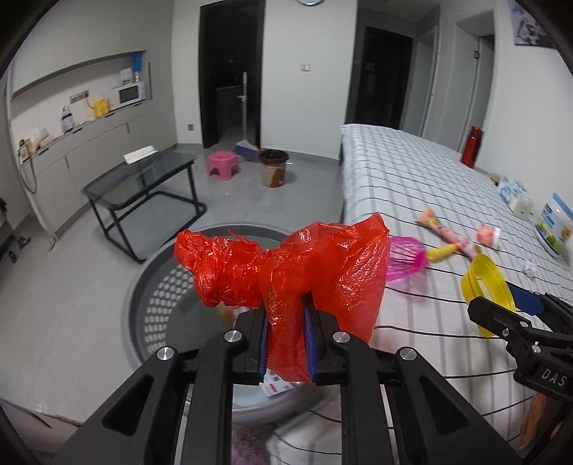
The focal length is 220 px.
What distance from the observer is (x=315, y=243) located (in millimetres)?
121

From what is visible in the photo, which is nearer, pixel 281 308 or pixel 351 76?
pixel 281 308

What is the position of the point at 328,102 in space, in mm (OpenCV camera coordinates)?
(417, -1390, 1886)

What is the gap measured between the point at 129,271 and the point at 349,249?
1.39 metres

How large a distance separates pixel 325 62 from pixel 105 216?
2485 mm

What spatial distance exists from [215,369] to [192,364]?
0.01m

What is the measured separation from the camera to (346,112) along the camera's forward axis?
1.92m

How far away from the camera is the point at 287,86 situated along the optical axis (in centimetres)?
186.9

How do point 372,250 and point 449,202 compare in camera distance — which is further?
point 449,202

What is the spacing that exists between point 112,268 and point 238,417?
1433 millimetres

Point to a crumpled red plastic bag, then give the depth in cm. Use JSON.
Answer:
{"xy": [315, 264], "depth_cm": 10.7}

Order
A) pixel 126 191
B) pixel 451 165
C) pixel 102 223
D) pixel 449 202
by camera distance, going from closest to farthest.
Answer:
pixel 449 202
pixel 451 165
pixel 126 191
pixel 102 223

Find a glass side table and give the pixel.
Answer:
(143, 182)

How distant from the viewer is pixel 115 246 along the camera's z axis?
1.20 meters

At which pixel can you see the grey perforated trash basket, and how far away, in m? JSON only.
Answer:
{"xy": [157, 286], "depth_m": 0.261}

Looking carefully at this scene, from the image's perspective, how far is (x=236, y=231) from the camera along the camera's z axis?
31.9cm

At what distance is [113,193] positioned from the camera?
92.5cm

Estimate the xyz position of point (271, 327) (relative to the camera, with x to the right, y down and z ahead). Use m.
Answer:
(-0.007, 0.042, 0.097)

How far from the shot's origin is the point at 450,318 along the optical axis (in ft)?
0.59

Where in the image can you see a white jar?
(554, 225)

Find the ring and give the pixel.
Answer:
(483, 286)

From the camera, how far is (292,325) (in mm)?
97
